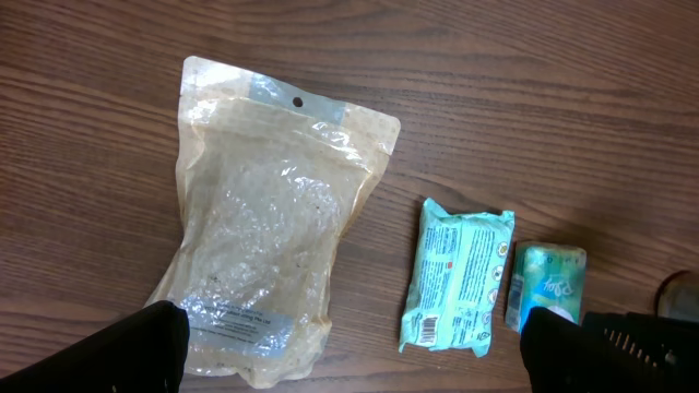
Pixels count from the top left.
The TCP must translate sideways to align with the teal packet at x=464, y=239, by 9cm to the right.
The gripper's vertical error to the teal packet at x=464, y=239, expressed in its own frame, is 8cm down.
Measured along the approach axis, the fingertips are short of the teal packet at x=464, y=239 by 16cm.
